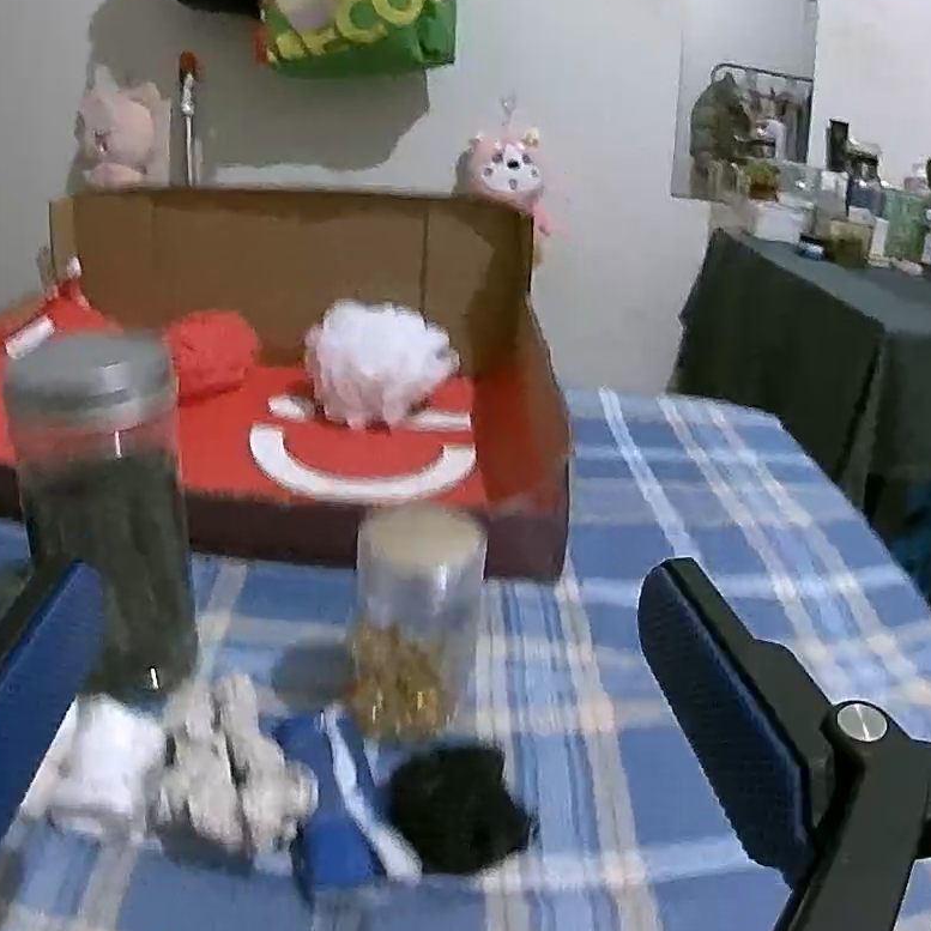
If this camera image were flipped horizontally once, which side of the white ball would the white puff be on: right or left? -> right
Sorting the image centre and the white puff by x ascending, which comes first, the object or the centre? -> the object
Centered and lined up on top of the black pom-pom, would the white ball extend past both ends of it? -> yes
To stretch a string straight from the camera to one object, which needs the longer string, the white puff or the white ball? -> the white ball
